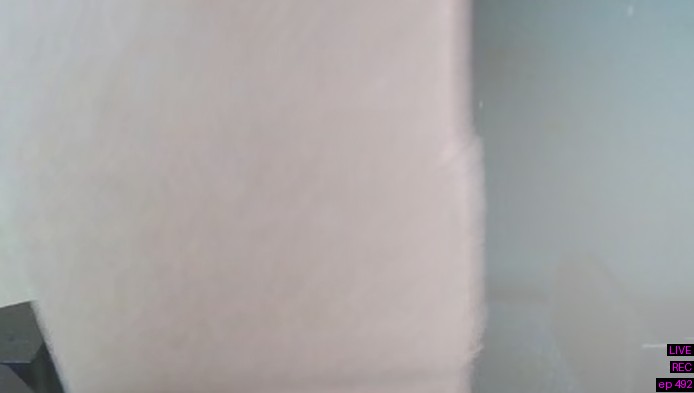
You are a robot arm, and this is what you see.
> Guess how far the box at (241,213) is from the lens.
Estimated at 8.9 centimetres.
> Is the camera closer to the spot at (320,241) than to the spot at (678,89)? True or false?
True
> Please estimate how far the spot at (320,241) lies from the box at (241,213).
It comes to 1.1 centimetres.
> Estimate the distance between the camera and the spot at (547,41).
The depth is 26.7 centimetres.
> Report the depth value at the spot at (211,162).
Estimated at 8.6 centimetres.
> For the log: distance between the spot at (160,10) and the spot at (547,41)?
My estimate is 21.4 centimetres.
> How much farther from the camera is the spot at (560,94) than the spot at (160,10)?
Looks like 19.5 centimetres.
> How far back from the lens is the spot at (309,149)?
Looks like 8.7 centimetres.
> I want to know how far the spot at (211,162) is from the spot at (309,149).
I get 1.2 centimetres.
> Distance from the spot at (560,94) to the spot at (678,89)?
Best guess: 4.2 centimetres.
